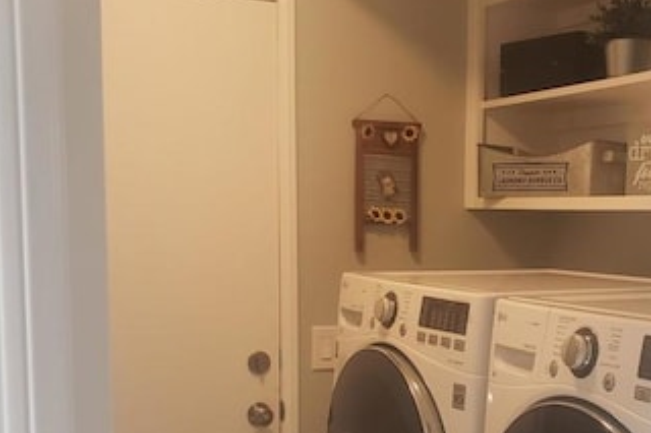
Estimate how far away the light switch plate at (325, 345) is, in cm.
276.6
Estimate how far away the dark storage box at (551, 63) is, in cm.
258.8
